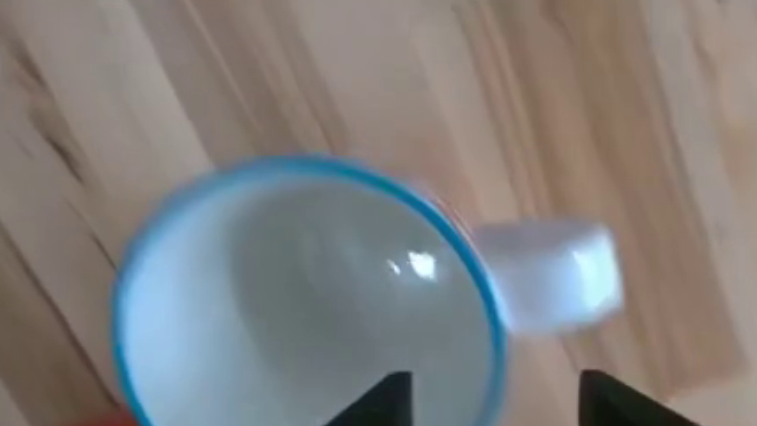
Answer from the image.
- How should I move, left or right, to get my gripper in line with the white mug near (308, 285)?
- Hmm, left.
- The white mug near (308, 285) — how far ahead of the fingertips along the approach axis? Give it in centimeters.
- I'd say 11.0 centimeters.
